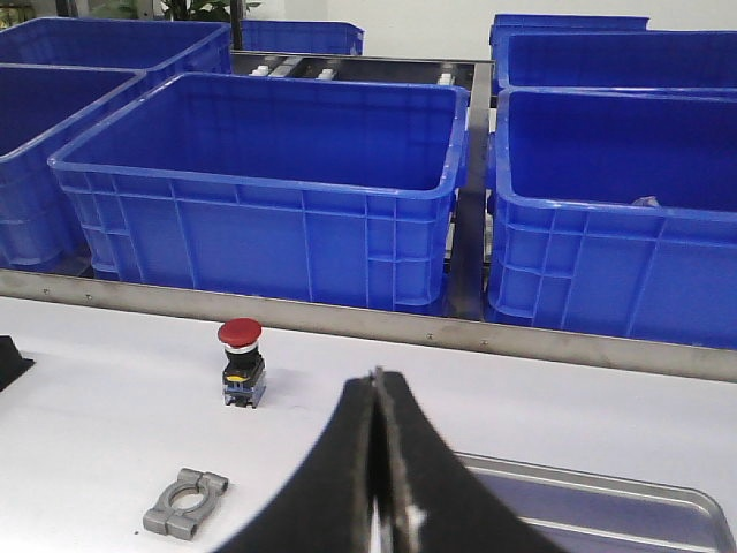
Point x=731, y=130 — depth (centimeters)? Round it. 71
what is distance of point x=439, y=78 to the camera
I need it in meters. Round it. 1.37
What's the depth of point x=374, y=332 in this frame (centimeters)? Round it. 62
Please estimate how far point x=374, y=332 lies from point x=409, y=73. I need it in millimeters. 944
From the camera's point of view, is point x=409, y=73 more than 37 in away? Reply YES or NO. YES
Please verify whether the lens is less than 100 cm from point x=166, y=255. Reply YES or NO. YES
